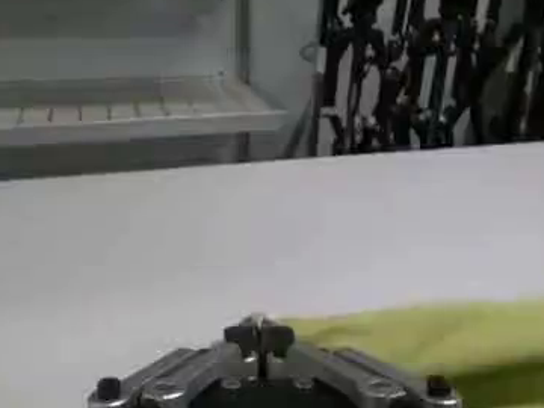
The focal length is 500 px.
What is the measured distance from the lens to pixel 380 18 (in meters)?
1.184

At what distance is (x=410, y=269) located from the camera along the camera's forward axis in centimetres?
39.3

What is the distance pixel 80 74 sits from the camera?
1225 millimetres

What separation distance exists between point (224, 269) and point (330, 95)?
0.987 metres

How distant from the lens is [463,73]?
57.51 inches

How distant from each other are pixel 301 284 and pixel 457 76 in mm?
1291

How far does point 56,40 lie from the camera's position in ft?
3.846

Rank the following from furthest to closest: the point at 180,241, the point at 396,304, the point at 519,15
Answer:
the point at 519,15
the point at 180,241
the point at 396,304

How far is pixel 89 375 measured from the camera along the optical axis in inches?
10.49

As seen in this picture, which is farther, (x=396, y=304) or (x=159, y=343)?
(x=396, y=304)

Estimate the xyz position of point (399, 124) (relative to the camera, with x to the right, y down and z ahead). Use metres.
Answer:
(0.325, -0.204, 1.321)

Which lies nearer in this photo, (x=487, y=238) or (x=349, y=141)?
(x=487, y=238)

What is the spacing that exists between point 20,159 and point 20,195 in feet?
2.778

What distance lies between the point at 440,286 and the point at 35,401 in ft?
0.919

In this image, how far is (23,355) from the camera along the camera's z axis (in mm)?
275

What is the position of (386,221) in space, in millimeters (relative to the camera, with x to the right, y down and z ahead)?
(104, 16, 470)

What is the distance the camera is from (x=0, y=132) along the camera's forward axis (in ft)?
2.823

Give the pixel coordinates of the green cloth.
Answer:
(529,357)
